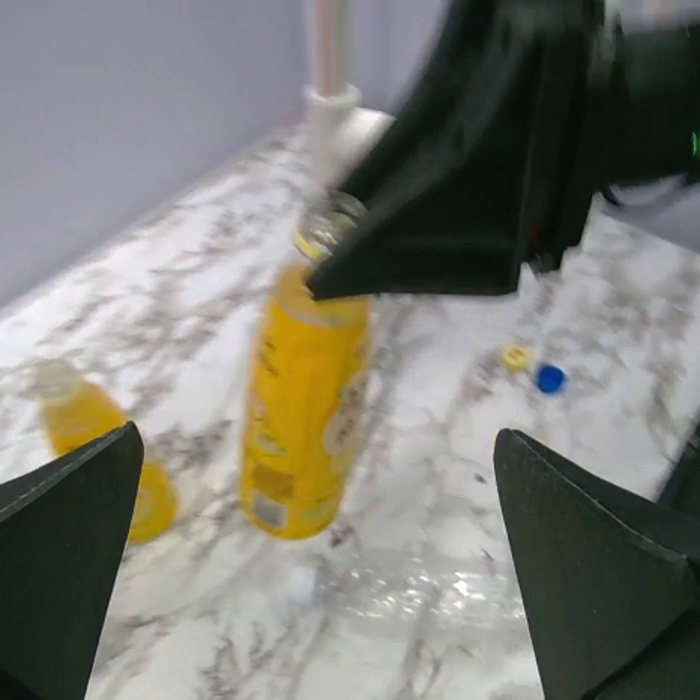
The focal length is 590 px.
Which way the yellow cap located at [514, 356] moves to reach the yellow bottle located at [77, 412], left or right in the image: left.
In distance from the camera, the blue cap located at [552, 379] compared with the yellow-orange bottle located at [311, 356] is farther.
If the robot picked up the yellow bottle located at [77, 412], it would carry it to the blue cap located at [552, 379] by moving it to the right in the frame.
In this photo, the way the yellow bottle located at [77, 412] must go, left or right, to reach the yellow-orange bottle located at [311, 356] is right.
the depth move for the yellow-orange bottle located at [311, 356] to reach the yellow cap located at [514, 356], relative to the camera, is farther
